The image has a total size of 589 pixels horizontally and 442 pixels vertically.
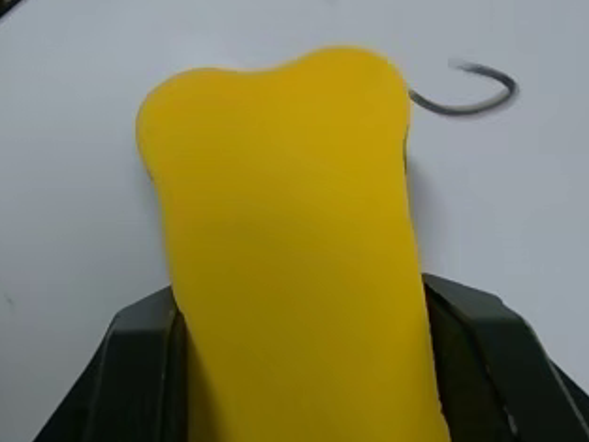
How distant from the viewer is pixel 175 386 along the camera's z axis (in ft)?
0.249

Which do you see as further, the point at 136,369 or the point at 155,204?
the point at 155,204

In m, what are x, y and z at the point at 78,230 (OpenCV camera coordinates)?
(-0.035, 0.002, 0.116)

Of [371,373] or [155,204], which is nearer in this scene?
[371,373]

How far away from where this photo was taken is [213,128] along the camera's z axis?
0.318 ft

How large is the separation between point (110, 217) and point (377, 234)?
4.7 centimetres

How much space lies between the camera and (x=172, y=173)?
0.311 ft

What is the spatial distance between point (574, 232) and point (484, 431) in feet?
0.147

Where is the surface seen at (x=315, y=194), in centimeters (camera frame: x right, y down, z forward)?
(0.2, -0.3, 9.2)

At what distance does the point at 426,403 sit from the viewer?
84 millimetres

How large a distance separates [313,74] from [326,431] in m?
0.046

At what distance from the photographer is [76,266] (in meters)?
0.114

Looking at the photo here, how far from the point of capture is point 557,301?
106mm

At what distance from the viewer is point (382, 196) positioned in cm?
9.2

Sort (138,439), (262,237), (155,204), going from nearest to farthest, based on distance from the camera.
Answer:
(138,439) → (262,237) → (155,204)

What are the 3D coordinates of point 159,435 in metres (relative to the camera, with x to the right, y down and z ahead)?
(-0.012, 0.020, 0.066)

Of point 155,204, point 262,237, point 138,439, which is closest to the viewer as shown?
point 138,439

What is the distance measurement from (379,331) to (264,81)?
0.120 feet

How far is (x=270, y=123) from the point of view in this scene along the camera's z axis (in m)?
0.097

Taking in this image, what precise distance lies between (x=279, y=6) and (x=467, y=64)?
0.109ft

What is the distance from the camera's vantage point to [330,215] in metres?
0.091

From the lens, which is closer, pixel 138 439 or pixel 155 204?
pixel 138 439
